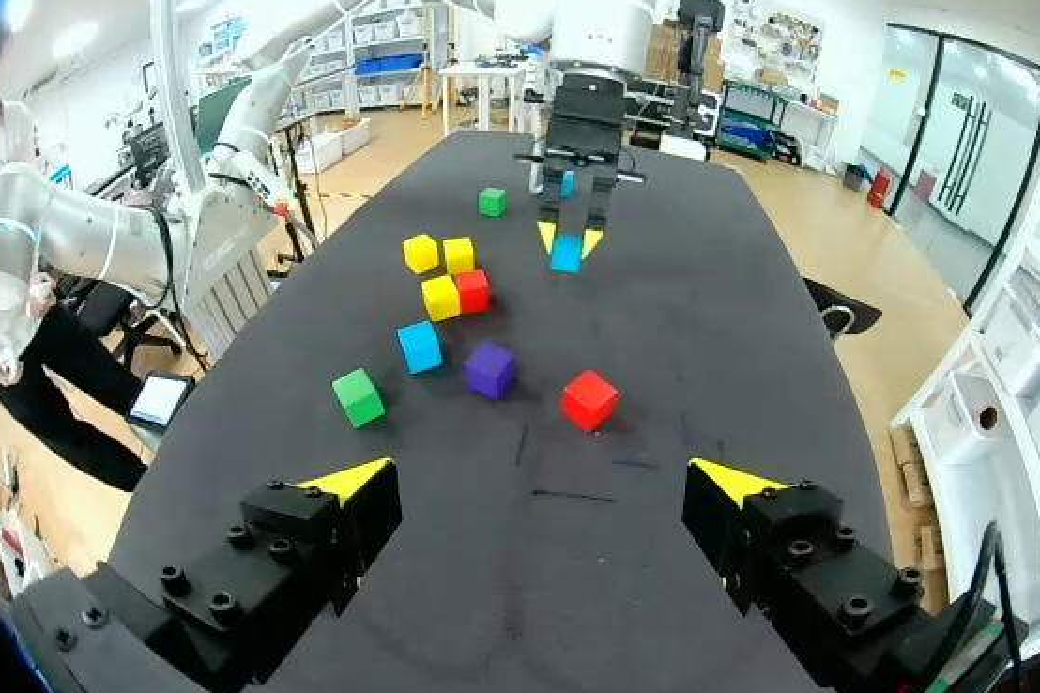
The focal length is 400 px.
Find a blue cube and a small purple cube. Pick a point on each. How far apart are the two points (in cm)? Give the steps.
Blue cube: at (417, 338), depth ≈ 32.1 cm
Small purple cube: at (492, 367), depth ≈ 30.5 cm
Gap across the image ≈ 7.1 cm
Depth gap = 32.1 − 30.5 = 1.6 cm
Total distance = √(gap across the image² + depth gap²) = √(7.1² + 1.6²) = 7.3 cm
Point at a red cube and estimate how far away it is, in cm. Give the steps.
Location: (588, 400)
Edge pixels: (570, 418), (607, 381)
Size in the image = √((607 − 570)² + (418 − 381)²) = 52 px
Physical size ≈ 4.0 cm
Distance from the camera = focal length × physical size ÷ size in the image = 400 × 4.0 ÷ 52 = 30.8 cm
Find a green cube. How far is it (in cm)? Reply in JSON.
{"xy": [359, 397], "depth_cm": 27.0}
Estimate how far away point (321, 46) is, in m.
3.484
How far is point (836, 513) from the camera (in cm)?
6.2
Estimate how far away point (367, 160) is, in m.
2.805
